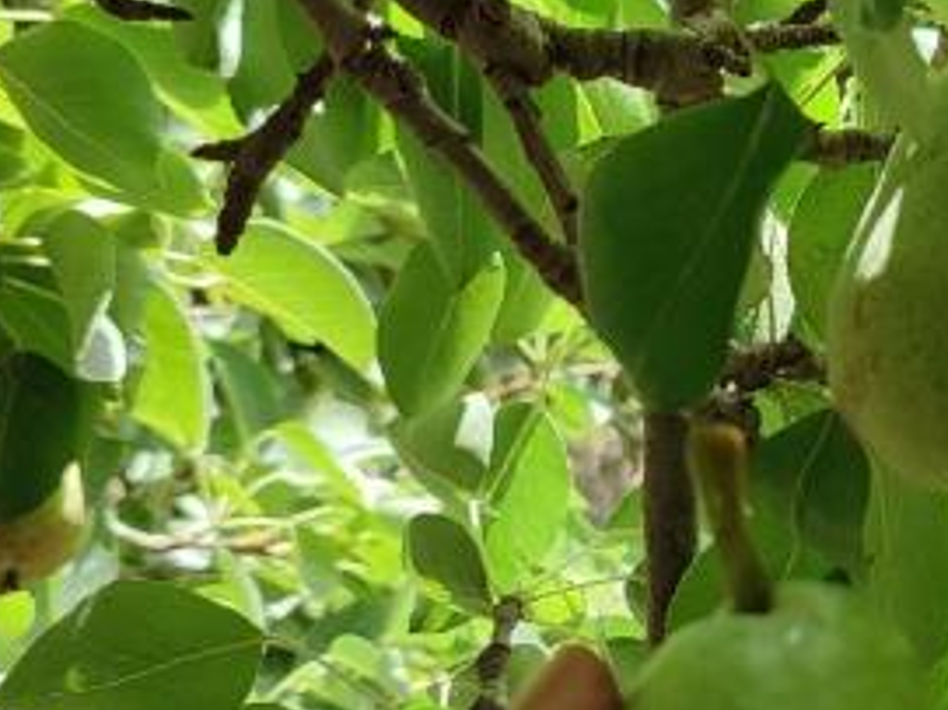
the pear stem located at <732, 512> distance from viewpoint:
54.5 cm.
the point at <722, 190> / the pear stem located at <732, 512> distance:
6.3 cm.
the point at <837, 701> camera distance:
52.5 cm.
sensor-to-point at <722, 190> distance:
58.9 cm.
